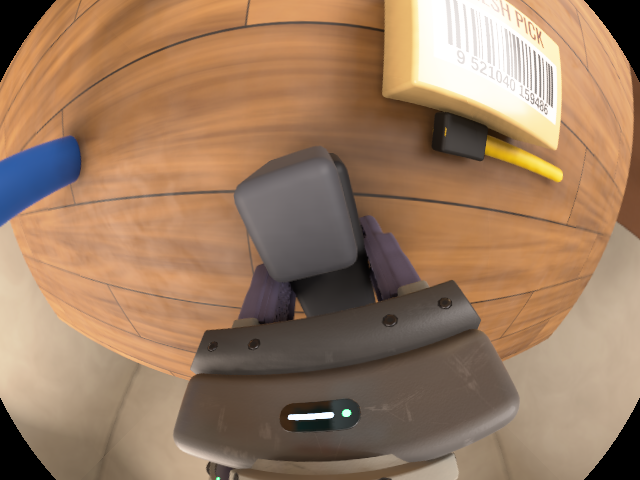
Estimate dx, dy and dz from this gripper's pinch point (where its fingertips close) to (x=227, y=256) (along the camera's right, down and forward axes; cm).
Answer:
(-8.2, 1.1, 1.7)

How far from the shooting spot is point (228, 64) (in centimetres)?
9.8

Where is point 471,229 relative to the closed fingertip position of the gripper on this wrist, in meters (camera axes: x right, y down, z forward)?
(0.133, -0.012, 0.008)

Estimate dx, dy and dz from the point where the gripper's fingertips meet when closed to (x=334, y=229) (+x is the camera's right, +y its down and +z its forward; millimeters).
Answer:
(1, -7, -80)

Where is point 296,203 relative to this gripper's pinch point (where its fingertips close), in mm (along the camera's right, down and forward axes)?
(-12, -15, -85)

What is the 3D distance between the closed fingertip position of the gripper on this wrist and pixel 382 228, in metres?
0.046

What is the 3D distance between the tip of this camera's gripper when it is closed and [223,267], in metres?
0.094

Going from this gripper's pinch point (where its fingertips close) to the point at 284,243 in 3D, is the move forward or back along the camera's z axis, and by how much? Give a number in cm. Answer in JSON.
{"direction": "back", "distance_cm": 7.8}

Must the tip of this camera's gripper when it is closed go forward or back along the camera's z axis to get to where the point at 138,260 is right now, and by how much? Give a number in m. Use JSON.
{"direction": "forward", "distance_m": 0.018}

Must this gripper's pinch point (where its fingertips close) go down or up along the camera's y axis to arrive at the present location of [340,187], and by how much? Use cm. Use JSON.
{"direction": "up", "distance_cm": 2.0}

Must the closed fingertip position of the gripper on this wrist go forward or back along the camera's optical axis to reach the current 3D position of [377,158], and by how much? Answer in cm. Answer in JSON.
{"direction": "back", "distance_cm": 2.0}

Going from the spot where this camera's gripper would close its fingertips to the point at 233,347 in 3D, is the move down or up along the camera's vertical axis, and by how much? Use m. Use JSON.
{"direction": "down", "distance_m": 0.033}

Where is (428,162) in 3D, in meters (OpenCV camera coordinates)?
(0.078, -0.056, 0.134)

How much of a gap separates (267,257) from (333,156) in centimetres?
6.5

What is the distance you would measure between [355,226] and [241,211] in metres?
0.059

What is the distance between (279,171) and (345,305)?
9.9cm

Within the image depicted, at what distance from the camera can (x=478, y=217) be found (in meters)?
0.156

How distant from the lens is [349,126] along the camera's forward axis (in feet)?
0.405

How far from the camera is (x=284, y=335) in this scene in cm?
6.3

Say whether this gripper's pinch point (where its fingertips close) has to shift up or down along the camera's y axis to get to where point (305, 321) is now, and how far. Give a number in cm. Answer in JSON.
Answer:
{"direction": "down", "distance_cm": 2.3}
